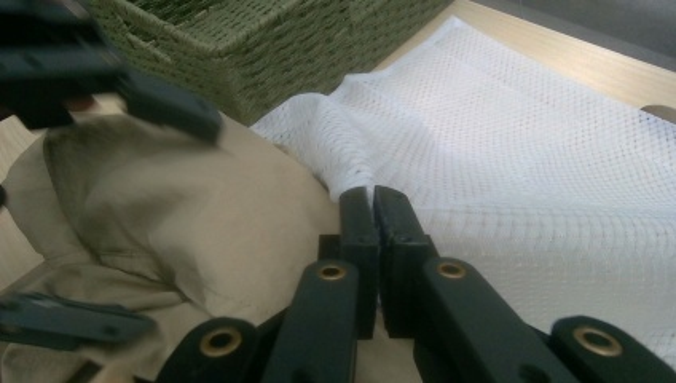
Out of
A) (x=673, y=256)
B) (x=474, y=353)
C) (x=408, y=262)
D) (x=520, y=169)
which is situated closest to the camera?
(x=474, y=353)

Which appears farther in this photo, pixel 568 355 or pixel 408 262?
pixel 408 262

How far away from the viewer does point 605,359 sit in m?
0.050

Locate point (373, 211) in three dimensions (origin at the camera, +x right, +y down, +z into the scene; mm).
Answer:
(10, 6, 96)

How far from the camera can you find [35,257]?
0.931 feet

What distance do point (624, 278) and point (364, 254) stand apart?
185 millimetres

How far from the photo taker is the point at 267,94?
0.294 meters

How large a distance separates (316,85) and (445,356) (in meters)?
0.307

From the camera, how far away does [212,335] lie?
56 millimetres

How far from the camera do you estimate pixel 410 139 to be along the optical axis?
319 mm

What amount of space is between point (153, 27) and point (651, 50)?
6.110 ft

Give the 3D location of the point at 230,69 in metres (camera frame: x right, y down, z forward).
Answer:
(-0.078, -0.089, 0.252)

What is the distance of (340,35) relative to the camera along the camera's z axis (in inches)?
12.75

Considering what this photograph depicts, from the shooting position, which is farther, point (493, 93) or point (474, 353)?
point (493, 93)

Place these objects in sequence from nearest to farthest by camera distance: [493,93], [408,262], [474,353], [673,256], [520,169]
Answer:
[474,353]
[408,262]
[673,256]
[520,169]
[493,93]

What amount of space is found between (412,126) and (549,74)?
0.175 m

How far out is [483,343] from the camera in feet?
0.164

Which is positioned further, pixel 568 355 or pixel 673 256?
pixel 673 256

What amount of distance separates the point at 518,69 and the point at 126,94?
38.3 centimetres

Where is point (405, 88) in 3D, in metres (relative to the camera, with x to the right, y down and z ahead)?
(0.074, -0.111, 0.373)

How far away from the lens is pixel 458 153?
0.320 meters

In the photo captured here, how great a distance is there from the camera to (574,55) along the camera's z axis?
1.287 feet

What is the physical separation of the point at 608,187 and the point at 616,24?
67.48 inches
